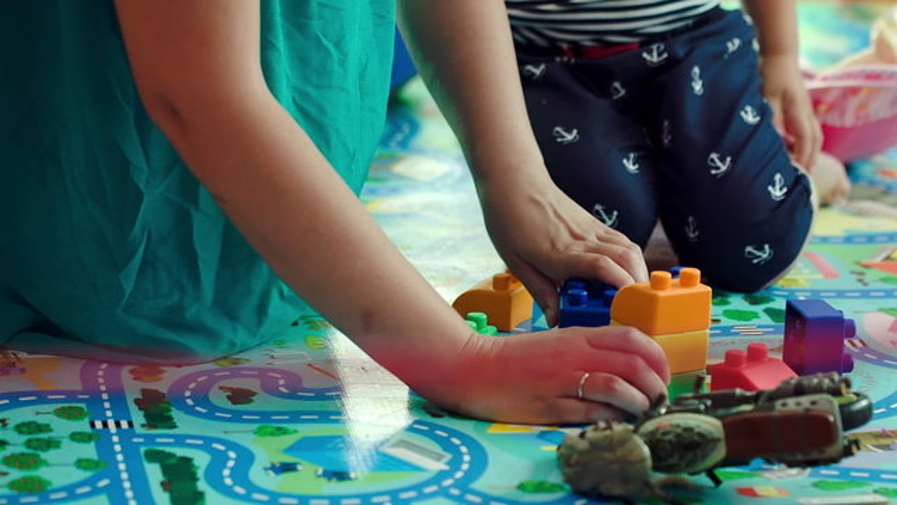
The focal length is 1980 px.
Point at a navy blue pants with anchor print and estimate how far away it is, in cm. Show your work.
Pixel: (674, 147)
Endpoints: (520, 46), (800, 246)
Size in pixels = √((800 - 520)² + (246 - 46)²) = 344 px
Physical size ≈ 30.8 cm
Distance from the camera = focal length · physical size / size in pixels = 1980 · 30.8 / 344 = 177.3 cm
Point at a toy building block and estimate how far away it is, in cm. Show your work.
Pixel: (670, 314)
Endpoints: (635, 284), (707, 352)
Size in pixels = √((707 - 635)² + (352 - 284)²) = 99 px
Physical size ≈ 7.0 cm
Distance from the camera = focal length · physical size / size in pixels = 1980 · 7.0 / 99 = 140.0 cm
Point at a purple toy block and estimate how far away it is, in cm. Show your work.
Pixel: (816, 337)
Endpoints: (795, 300), (838, 372)
Size in pixels = √((838 - 795)² + (372 - 300)²) = 84 px
Physical size ≈ 6.1 cm
Distance from the camera = focal length · physical size / size in pixels = 1980 · 6.1 / 84 = 143.8 cm
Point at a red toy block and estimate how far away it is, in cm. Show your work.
Pixel: (749, 371)
Endpoints: (708, 372), (793, 371)
Size in pixels = √((793 - 708)² + (372 - 371)²) = 85 px
Physical size ≈ 6.1 cm
Distance from the camera = focal length · physical size / size in pixels = 1980 · 6.1 / 85 = 142.1 cm
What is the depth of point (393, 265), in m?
1.31
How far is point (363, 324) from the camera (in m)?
1.32
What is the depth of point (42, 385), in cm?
142.4
